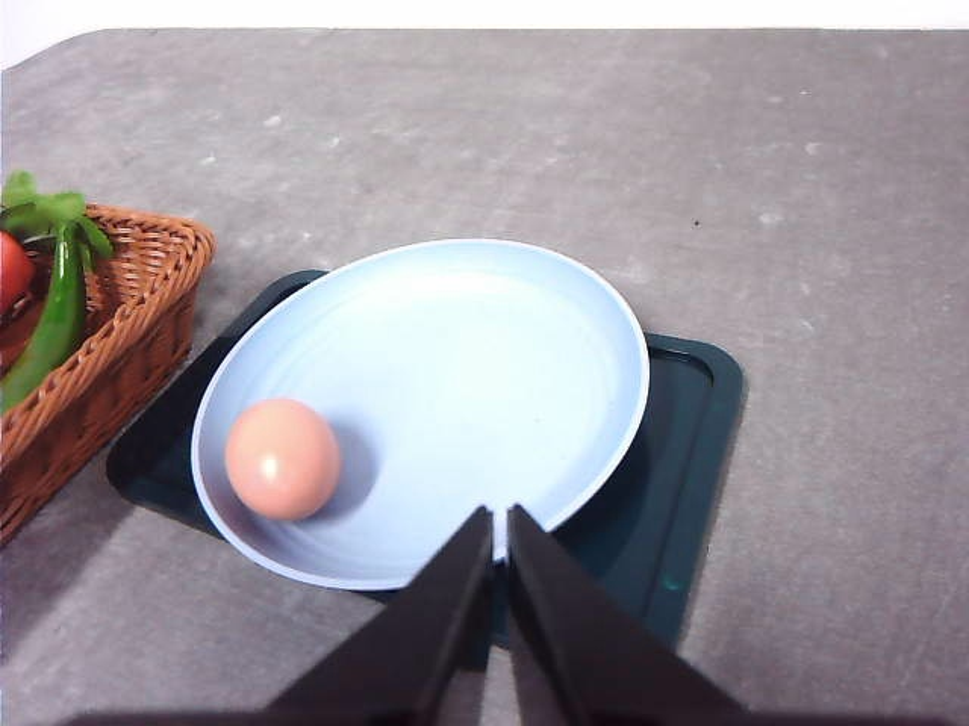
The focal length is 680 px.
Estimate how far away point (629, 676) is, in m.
0.07
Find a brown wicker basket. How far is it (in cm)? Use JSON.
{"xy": [123, 348], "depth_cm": 30.2}
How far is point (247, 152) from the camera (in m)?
0.54
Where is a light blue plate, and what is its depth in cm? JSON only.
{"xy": [471, 394], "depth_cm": 31.9}
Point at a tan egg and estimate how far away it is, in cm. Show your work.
Position in the image: (283, 459)
Opposite edges: (283, 400), (283, 521)
Apparent size = 521 - 400 = 121 px
Physical size: about 4.8 cm
Depth = focal length * physical size / apparent size = 680 * 4.8 / 121 = 27.0 cm
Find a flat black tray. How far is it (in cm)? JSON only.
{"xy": [689, 456], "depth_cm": 28.2}
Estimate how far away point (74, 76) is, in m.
0.72
